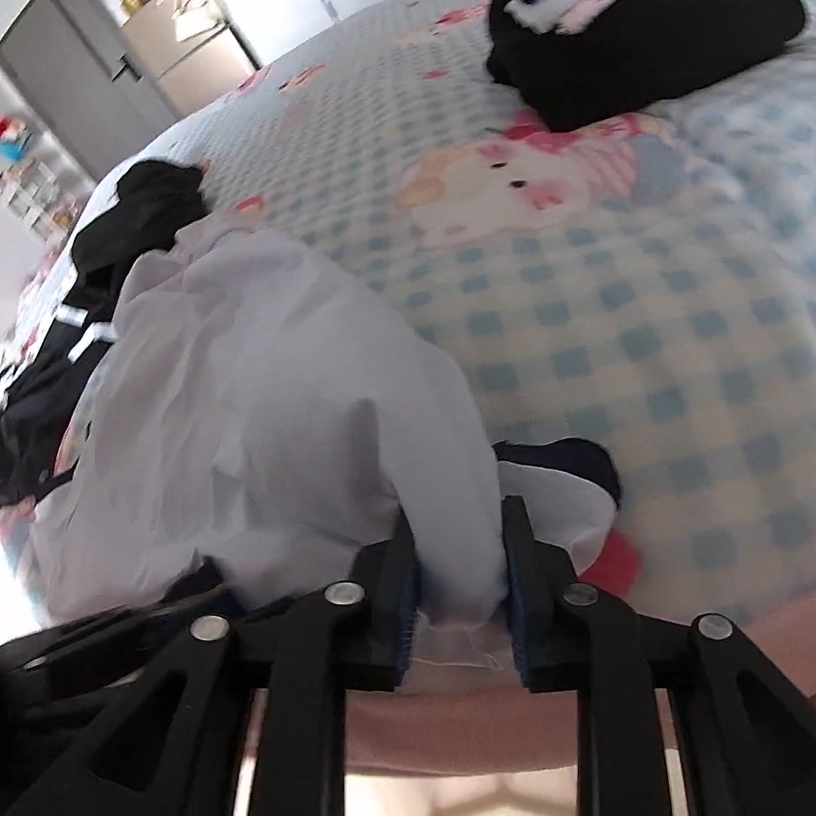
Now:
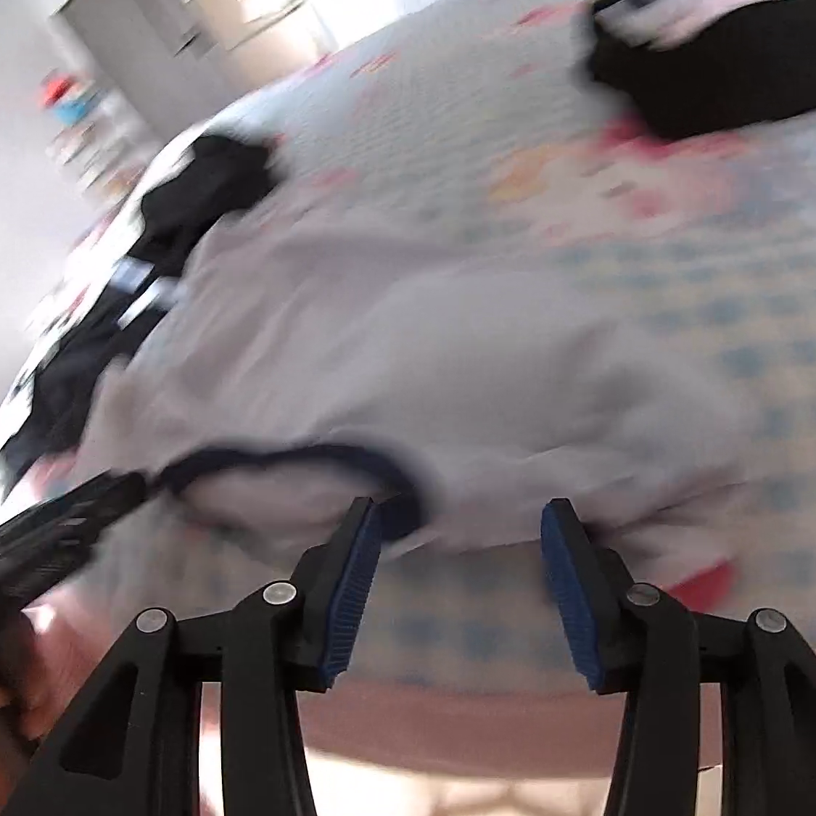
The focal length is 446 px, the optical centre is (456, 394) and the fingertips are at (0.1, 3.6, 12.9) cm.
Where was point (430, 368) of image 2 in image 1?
[333, 383]
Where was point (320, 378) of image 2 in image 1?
[233, 407]
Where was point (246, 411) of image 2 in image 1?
[173, 445]
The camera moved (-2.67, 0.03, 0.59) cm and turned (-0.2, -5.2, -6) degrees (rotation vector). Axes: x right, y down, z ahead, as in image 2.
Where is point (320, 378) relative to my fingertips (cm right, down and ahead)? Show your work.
In image 1: (233, 407)
Lens distortion: too large to triangulate
Depth ~ 19.9 cm
Right of the camera ~ -6.3 cm
Down from the camera ~ -0.7 cm
Offset = (right, down, depth) - fingertips = (-6.3, -0.7, 19.9) - (0.1, 3.6, 12.9) = (-6.4, -4.3, 7.0) cm
Between the fingers? no
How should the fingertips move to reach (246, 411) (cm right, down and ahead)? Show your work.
In image 1: (173, 445)
Lens distortion: too large to triangulate
Depth ~ 21.9 cm
Right of the camera ~ -11.1 cm
Down from the camera ~ 0.9 cm
Offset = (right, down, depth) - fingertips = (-11.1, 0.9, 21.9) - (0.1, 3.6, 12.9) = (-11.2, -2.7, 9.0) cm
Between the fingers? no
